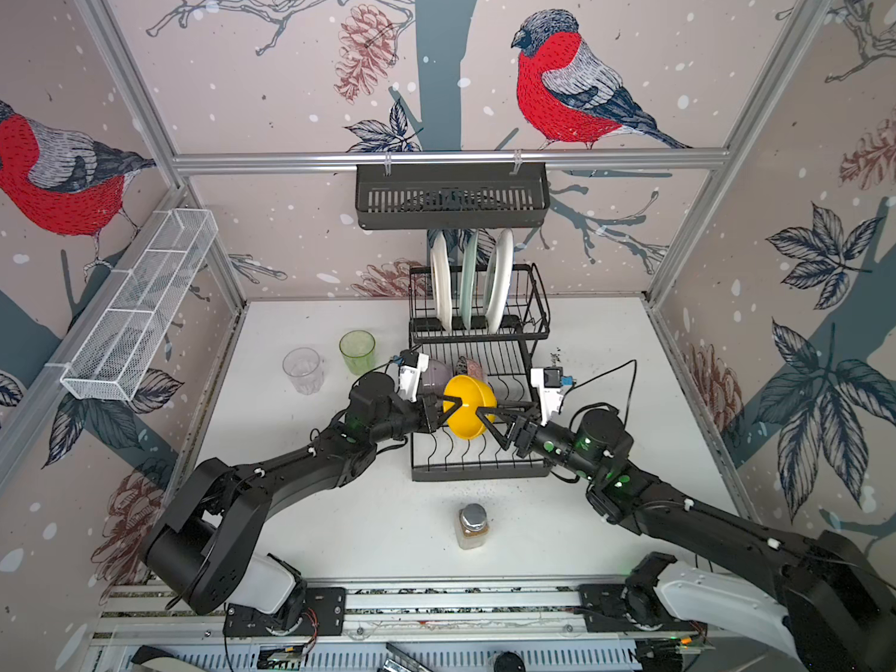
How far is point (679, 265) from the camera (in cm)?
115.9
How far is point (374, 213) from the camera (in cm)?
94.3
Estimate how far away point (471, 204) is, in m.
1.077
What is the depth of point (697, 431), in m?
0.974
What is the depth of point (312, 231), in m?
1.104
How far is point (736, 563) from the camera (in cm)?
48.6
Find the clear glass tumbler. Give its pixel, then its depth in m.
(303, 365), 1.049 m
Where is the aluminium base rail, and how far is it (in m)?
(502, 609), 0.761 m
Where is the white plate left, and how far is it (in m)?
(438, 257), 0.787 m
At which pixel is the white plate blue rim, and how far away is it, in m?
(499, 285), 0.770 m
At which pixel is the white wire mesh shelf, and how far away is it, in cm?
(162, 265), 86.9 cm
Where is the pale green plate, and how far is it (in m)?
(469, 267), 0.777 m
